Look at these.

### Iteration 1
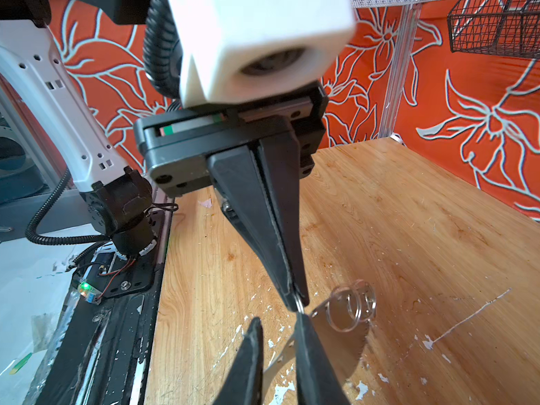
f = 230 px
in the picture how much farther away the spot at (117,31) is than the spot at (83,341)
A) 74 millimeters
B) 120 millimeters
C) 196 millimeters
C

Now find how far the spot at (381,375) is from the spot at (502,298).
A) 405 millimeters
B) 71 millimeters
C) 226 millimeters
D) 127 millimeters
C

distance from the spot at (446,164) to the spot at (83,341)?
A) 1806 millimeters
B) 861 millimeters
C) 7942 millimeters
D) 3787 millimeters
B

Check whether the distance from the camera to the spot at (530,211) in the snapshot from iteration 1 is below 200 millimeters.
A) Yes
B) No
B

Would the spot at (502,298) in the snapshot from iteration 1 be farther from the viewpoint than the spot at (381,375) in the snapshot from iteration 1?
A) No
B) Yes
B


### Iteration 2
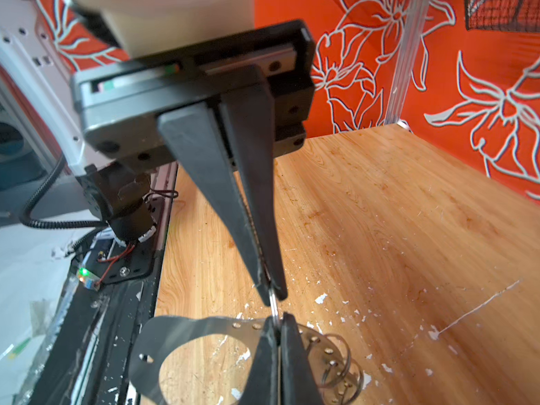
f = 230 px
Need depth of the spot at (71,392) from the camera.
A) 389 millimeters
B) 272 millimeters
B

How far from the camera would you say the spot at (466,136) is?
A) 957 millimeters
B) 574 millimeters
B

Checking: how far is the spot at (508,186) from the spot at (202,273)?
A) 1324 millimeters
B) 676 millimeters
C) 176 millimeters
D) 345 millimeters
B

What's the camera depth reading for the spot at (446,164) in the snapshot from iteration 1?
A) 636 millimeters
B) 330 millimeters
A

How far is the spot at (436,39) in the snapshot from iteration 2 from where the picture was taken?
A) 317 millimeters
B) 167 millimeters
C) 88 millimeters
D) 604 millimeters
D

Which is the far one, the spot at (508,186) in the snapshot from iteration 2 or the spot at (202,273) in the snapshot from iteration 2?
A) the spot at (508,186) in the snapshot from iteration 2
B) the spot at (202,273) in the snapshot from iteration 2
A

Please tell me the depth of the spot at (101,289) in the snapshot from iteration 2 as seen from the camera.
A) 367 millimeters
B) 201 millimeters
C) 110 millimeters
A

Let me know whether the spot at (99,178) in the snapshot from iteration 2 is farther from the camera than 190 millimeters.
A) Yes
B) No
A

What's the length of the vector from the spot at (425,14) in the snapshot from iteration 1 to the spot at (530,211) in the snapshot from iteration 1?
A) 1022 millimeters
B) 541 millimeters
B

